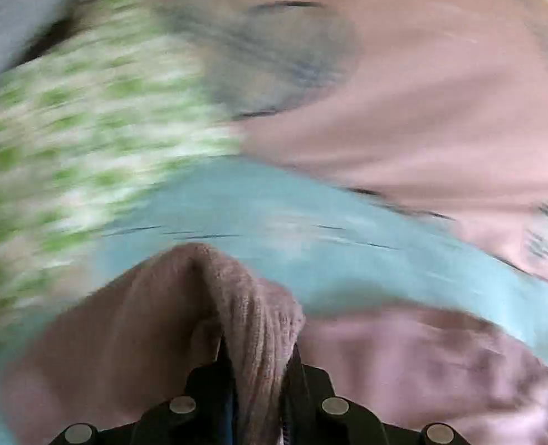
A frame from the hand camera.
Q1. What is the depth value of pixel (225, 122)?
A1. Its depth is about 42.1 cm.

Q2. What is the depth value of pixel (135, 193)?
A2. Its depth is about 34.0 cm.

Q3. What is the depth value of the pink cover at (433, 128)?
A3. Its depth is about 38.6 cm.

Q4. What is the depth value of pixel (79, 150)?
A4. Its depth is about 29.0 cm.

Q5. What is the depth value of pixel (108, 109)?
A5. Its depth is about 31.1 cm.

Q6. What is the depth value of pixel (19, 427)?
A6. Its depth is about 16.7 cm.

